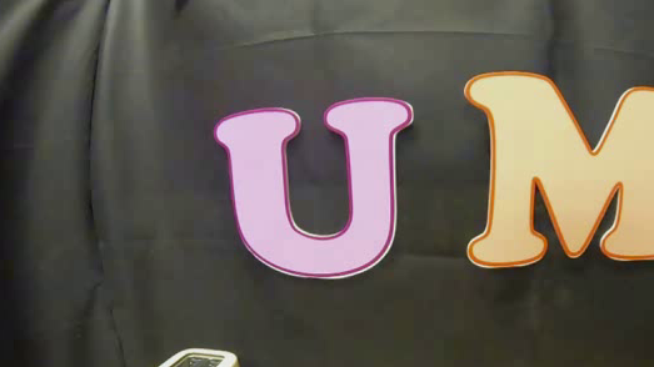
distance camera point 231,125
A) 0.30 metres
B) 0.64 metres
B)
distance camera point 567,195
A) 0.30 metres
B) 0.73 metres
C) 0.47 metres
C)
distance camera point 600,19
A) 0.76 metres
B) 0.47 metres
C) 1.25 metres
B)
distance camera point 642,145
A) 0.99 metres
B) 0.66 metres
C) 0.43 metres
C)
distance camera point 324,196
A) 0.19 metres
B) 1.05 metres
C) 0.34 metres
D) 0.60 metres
D)
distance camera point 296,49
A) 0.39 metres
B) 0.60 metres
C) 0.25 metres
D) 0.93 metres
B)
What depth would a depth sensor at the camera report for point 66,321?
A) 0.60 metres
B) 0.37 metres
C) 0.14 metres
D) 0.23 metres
A)
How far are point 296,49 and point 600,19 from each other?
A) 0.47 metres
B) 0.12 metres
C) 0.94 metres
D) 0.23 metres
A)
